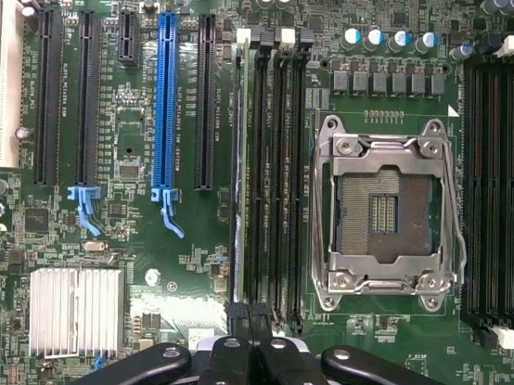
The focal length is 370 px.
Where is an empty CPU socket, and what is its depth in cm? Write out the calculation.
Position in the image: (389, 202)
Opposite edges: (388, 134), (388, 293)
Size in pixels = 293 - 134 = 159 px
Physical size ≈ 8.3 cm
Depth = focal length * physical size / size in pixels = 370 * 8.3 / 159 = 19.3 cm
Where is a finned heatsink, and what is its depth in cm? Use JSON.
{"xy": [77, 309], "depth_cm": 18.2}
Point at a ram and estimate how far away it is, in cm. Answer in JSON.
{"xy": [238, 174], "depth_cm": 17.3}
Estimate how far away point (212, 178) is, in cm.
19.3
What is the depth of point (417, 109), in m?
0.196
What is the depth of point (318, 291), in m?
0.192
